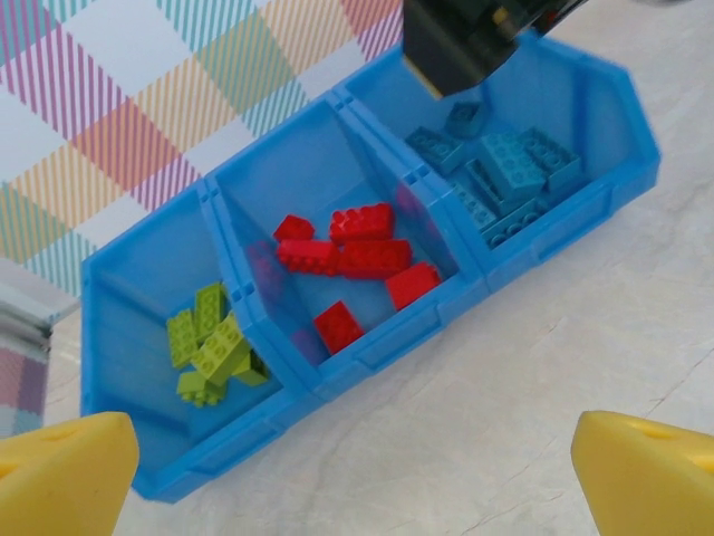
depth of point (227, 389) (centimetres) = 41.8
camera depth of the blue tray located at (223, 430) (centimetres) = 32.9
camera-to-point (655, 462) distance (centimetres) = 6.9
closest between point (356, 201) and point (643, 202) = point (643, 202)
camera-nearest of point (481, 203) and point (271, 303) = point (271, 303)
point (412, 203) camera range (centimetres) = 33.6
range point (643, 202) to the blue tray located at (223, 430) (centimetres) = 38.0
